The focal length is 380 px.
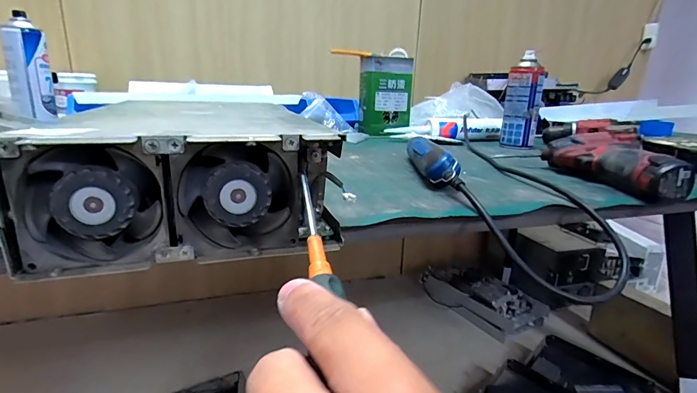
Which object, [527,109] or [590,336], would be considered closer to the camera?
[527,109]

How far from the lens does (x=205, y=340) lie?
1.21m

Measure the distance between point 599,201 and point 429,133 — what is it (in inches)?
17.05

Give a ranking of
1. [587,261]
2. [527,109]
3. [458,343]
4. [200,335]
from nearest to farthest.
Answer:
1. [527,109]
2. [200,335]
3. [458,343]
4. [587,261]

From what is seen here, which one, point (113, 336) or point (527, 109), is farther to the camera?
point (113, 336)

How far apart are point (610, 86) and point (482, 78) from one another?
2.497 ft

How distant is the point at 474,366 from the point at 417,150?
981 mm

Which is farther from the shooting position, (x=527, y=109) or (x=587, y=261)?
(x=587, y=261)

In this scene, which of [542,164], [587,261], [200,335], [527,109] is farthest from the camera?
[587,261]

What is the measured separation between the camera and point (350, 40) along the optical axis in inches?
60.27

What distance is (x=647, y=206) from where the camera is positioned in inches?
17.20

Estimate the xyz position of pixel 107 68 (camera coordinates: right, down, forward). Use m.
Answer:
(-0.815, -0.431, 1.295)

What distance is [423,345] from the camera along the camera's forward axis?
1.35m

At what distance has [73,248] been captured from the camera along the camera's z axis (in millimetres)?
246

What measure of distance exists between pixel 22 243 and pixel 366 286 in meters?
1.40

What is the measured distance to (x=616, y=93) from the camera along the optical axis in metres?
1.79

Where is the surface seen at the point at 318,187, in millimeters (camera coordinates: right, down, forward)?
(-25, -8, 313)

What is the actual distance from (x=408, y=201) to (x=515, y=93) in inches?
19.26

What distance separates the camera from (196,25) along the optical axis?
131.3cm

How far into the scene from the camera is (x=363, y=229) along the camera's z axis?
345mm

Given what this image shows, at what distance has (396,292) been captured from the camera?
1566 mm

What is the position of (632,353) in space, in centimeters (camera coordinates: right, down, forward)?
(95.6, 52.7, 128.8)

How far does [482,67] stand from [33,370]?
209.6cm
